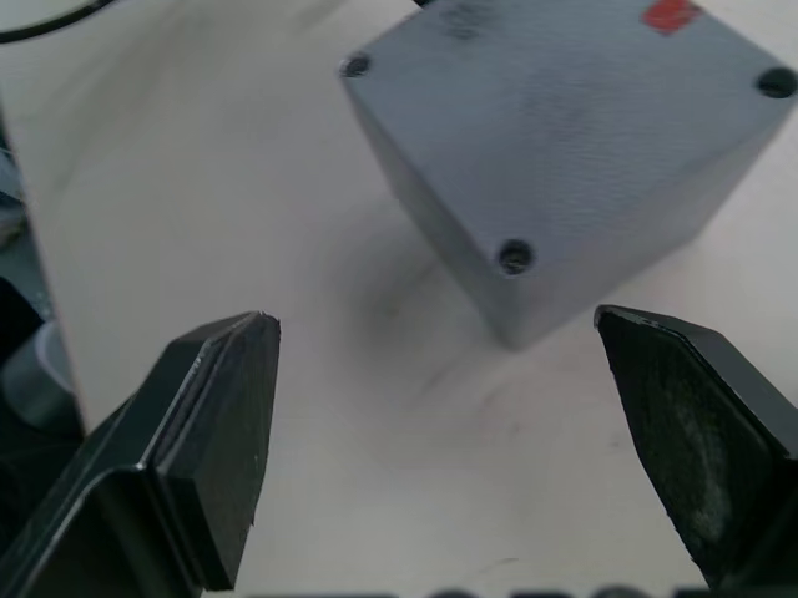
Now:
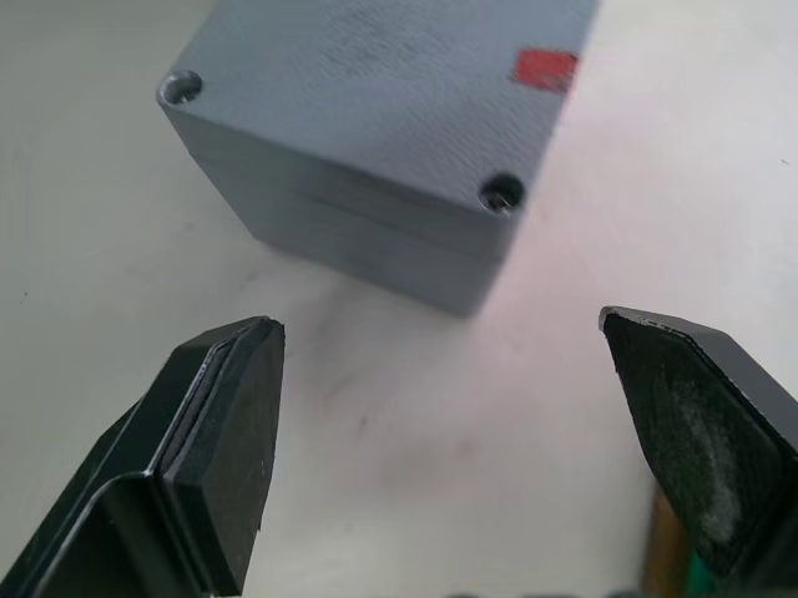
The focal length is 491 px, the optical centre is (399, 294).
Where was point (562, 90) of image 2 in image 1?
moved
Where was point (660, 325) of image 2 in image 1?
on the gripper
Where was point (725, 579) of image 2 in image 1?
on the gripper
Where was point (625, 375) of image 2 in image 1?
on the gripper
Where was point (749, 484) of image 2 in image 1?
on the gripper
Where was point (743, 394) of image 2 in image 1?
on the gripper
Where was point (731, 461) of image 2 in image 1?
on the gripper
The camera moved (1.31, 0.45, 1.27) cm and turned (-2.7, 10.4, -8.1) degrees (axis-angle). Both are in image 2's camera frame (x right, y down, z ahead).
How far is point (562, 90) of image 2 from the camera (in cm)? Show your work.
In image 1: it moved, so can't triangulate
Estimated depth: about 9.1 cm
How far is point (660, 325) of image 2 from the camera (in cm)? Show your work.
In image 1: it moves with the camera, so can't triangulate
Estimated depth: about 8.2 cm
